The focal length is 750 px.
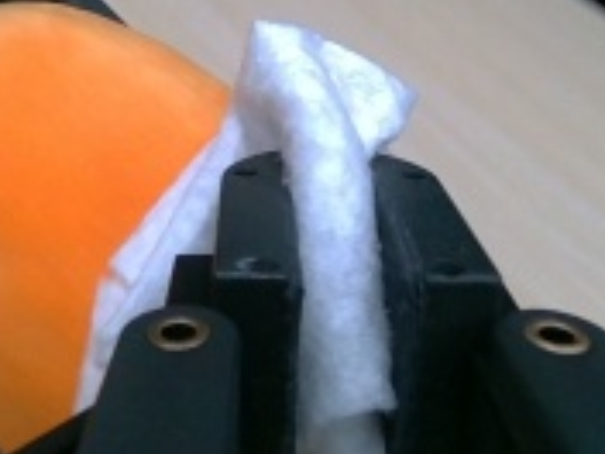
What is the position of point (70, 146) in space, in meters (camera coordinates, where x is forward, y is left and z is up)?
(0.112, 0.036, 0.012)

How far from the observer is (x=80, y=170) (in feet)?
0.36

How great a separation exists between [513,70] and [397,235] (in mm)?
383

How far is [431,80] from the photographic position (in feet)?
1.32

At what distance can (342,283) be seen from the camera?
0.09 meters

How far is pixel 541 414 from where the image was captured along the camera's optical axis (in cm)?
6.1

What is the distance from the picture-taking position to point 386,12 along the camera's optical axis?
44.1cm

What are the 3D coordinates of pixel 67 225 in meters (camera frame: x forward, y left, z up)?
(0.108, 0.035, 0.000)

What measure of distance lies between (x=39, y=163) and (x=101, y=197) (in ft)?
0.04

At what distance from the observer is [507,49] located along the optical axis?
453mm

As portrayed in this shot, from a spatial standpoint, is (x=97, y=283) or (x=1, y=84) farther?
(x=1, y=84)

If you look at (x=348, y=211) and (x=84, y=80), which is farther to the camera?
(x=84, y=80)

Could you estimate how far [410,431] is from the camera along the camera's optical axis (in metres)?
0.08

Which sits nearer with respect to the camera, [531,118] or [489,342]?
[489,342]

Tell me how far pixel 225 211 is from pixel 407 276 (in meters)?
0.02

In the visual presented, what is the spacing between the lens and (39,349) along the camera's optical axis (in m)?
0.10

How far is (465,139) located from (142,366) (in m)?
0.33

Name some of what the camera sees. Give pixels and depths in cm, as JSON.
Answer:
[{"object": "white wipe", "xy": [311, 211], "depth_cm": 9.0}]
